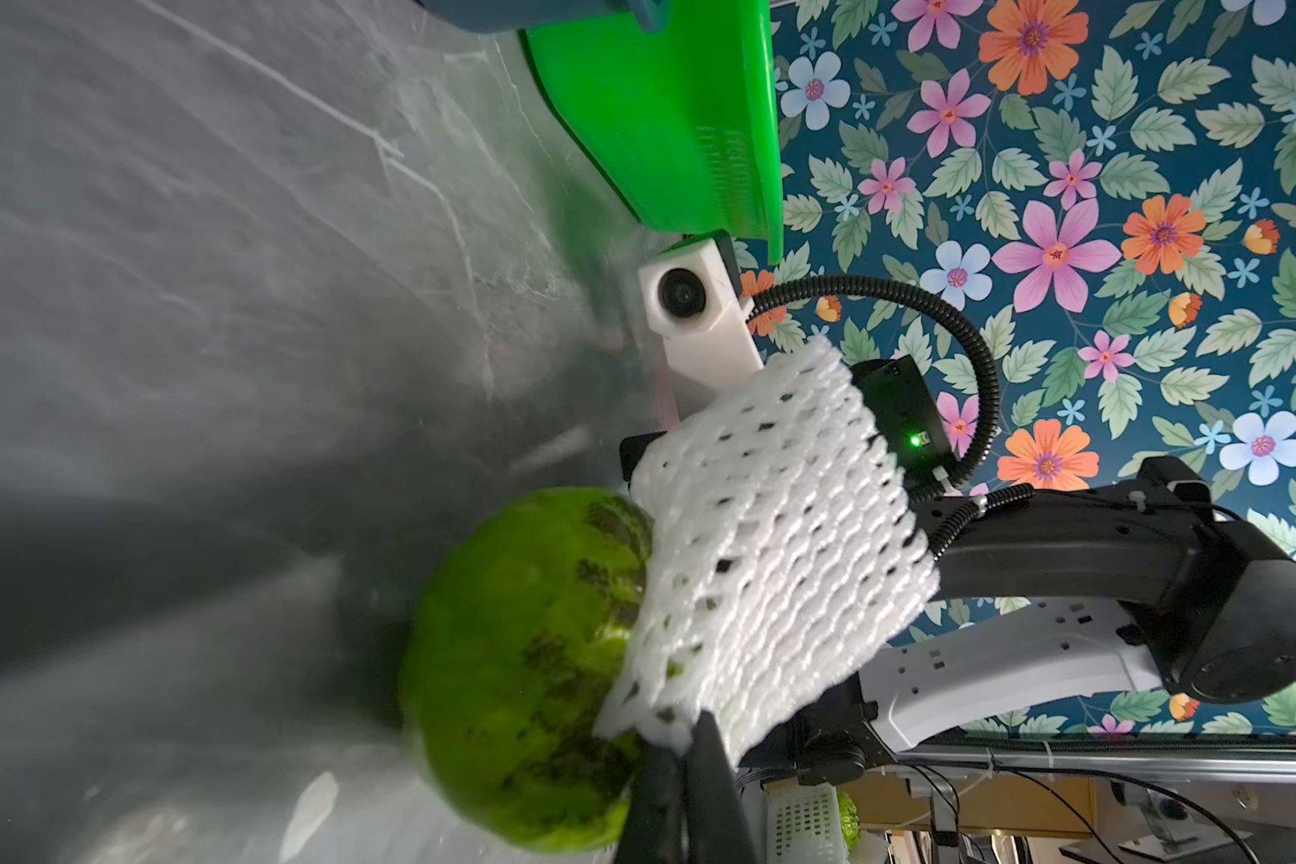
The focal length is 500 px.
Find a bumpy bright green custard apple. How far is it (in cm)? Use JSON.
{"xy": [535, 593], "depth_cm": 9.5}
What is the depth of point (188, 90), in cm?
8.3
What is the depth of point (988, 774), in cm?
76.9
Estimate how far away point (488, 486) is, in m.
0.16
